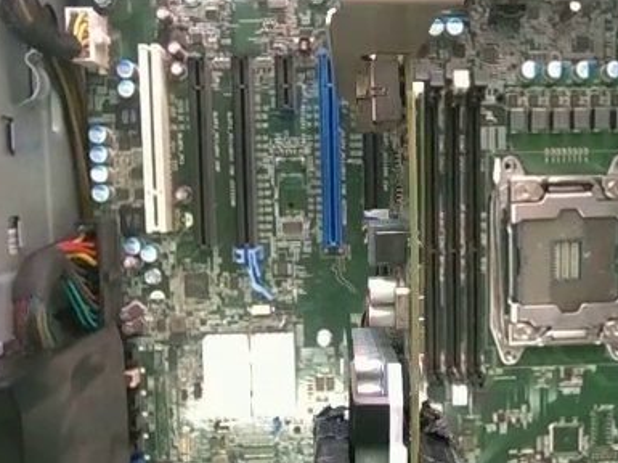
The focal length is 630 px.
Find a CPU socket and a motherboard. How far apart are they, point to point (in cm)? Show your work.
CPU socket: pixel (564, 240), depth ≈ 31.1 cm
Motherboard: pixel (578, 90), depth ≈ 30.7 cm
Gap across the image ≈ 7.3 cm
Depth gap = 31.1 - 30.7 = 0.4 cm
Total distance = √(gap across the image² + depth gap²) = √(7.3² + 0.4²) = 7.3 cm
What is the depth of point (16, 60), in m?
0.251
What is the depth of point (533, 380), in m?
0.319
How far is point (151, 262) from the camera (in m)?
0.305
